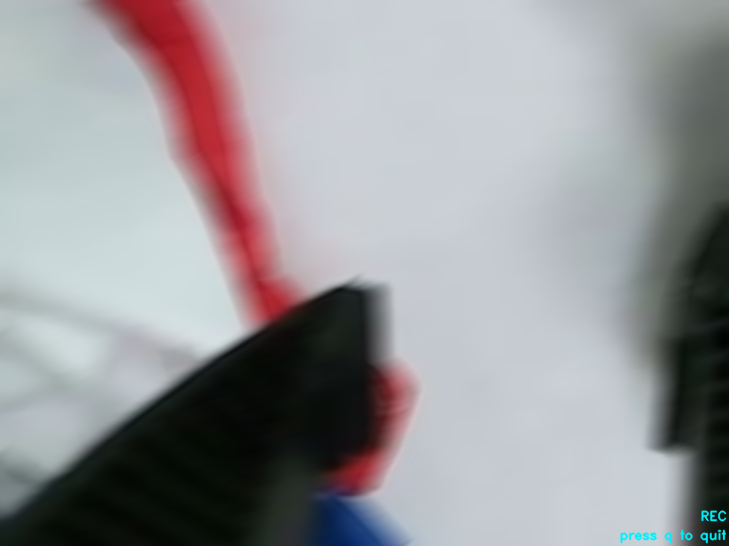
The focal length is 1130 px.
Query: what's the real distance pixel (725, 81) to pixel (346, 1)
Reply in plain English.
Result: Between pixel (725, 81) and pixel (346, 1), the distance is 7.9 cm.
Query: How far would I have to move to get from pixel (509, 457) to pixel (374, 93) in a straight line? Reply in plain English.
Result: From pixel (509, 457) to pixel (374, 93) it is 8.5 cm.
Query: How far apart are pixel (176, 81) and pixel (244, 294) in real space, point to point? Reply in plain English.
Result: The 3D distance between pixel (176, 81) and pixel (244, 294) comes to 4.4 cm.
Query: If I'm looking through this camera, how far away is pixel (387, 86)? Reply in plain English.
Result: Relative to the camera, pixel (387, 86) sits at a depth of 23.3 cm.
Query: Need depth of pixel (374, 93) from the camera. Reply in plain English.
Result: Along the camera's viewing axis, pixel (374, 93) is 23.4 cm out.
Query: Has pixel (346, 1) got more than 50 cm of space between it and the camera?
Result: no
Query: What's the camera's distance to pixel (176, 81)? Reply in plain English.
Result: The camera sees pixel (176, 81) at a depth of 21.8 cm.
